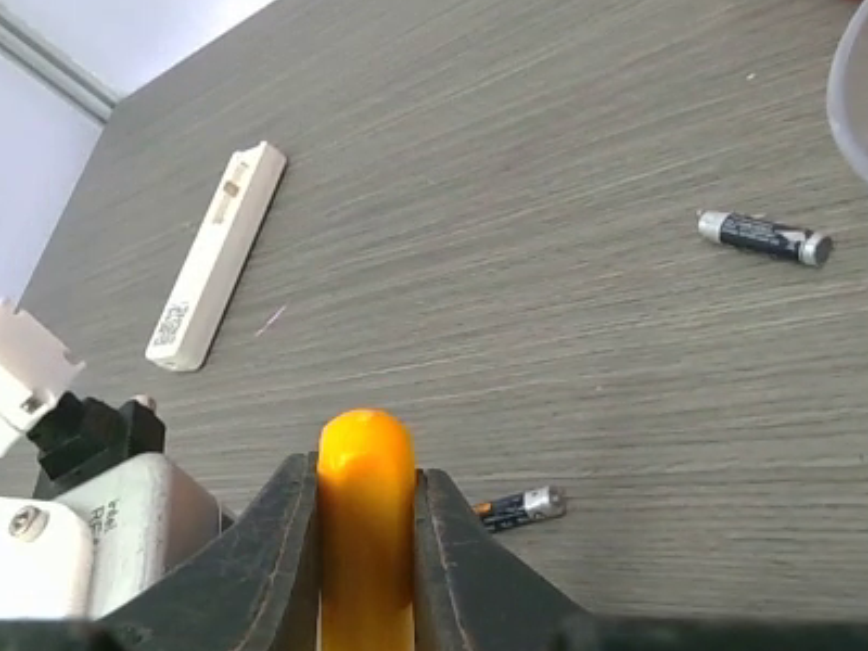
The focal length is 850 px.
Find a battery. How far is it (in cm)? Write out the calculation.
Position in the image: (723, 228)
Edge pixels: (698, 220), (829, 252)
Span in the image = sqrt((829 - 698)^2 + (252 - 220)^2) = 135 px
Real span: about 4.2 cm
Distance = focal length * real span / span in the image = 850 * 4.2 / 135 = 26.4 cm
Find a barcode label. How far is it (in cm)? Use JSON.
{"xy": [174, 315], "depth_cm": 48.7}
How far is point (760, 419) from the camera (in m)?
0.240
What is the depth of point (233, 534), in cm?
10.5
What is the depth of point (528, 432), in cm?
29.6
